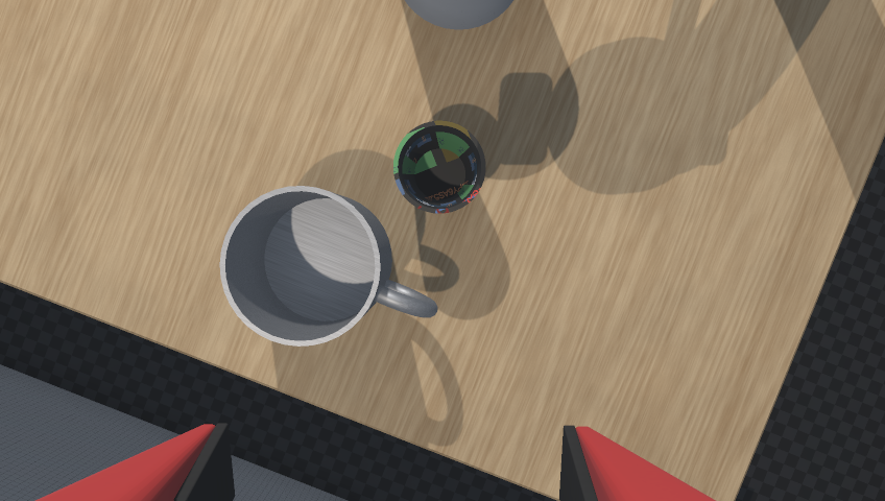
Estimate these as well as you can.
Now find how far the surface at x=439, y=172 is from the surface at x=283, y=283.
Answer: 129 millimeters
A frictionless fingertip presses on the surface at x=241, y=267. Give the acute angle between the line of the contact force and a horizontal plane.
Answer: 0°
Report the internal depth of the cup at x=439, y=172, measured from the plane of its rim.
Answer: 54 millimeters
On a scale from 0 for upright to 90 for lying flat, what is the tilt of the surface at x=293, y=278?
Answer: 90°
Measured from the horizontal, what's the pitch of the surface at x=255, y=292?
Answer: 90°
